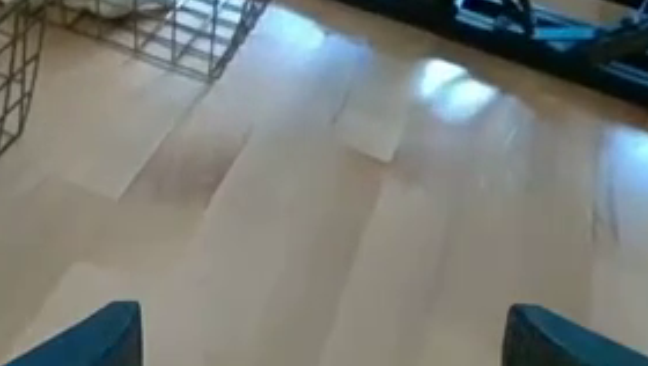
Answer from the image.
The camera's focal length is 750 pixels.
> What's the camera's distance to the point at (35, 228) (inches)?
15.8 inches.
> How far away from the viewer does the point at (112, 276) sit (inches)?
15.4 inches.
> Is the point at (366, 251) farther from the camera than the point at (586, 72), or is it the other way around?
The point at (586, 72).
